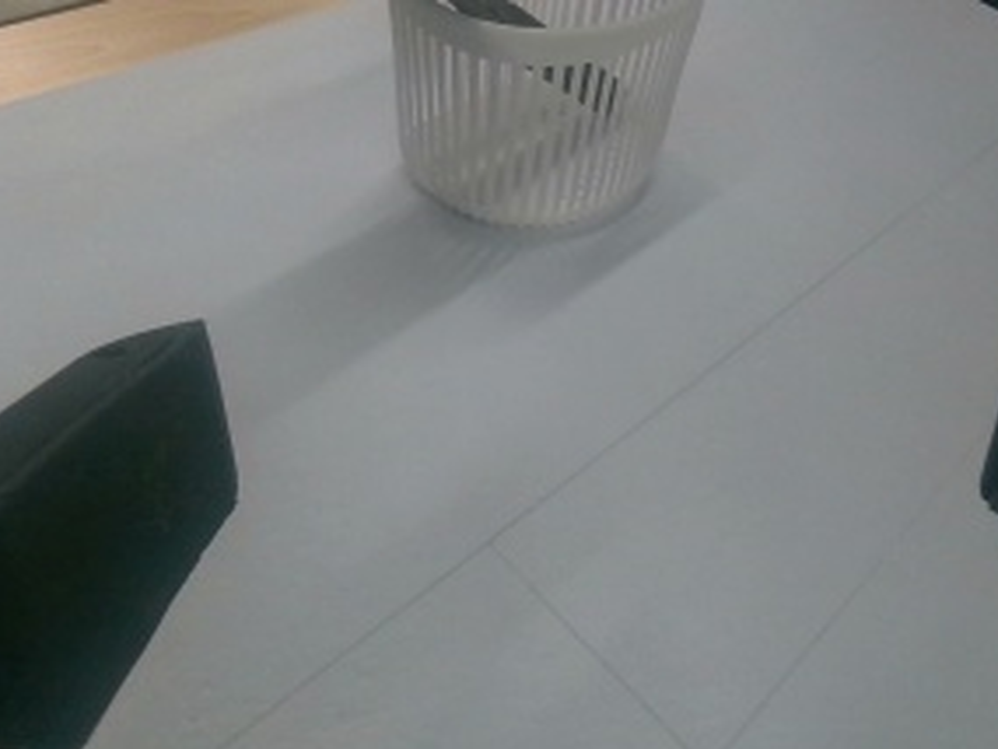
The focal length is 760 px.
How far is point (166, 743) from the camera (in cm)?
19.6
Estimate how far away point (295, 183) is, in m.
0.329
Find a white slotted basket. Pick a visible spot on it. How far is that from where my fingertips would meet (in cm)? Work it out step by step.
Where the fingertips would meet: at (593, 387), depth ≈ 10.8 cm
White slotted basket: at (530, 106), depth ≈ 27.3 cm
Ahead = object depth − fingertip depth = 27.3 − 10.8 = 16.5 cm
Right of the fingertips ≈ -1.5 cm
Down from the fingertips ≈ -10.8 cm
Distance = √(ahead² + right² + down²) = √(16.5² + (-1.5)² + (-10.8)²) = 19.8 cm
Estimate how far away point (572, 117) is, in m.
0.281
